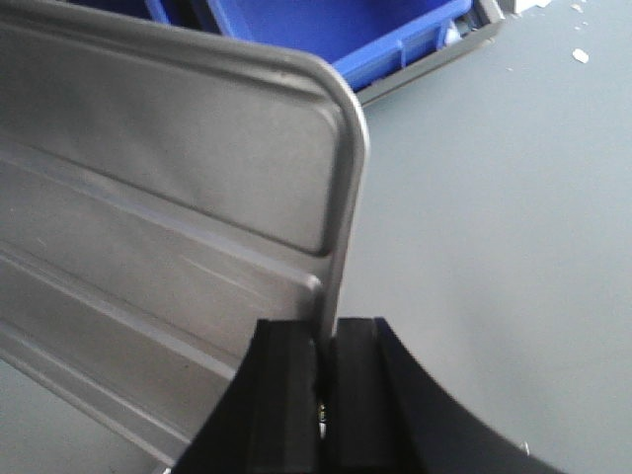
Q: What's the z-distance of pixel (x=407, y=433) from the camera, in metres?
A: 0.072 metres from the camera.
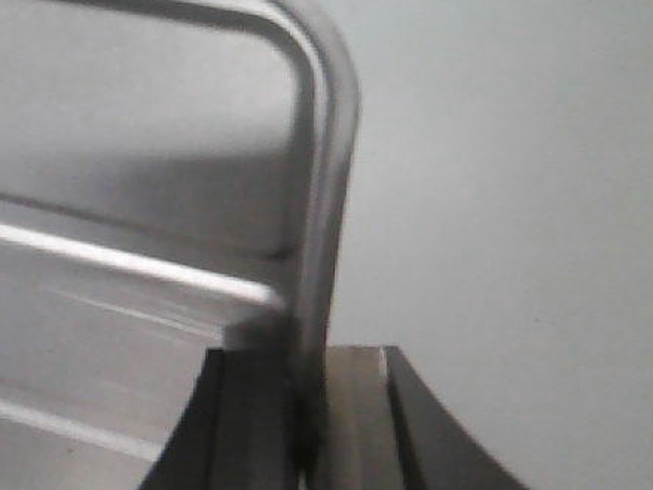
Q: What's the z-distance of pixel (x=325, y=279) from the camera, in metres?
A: 0.115 metres from the camera.
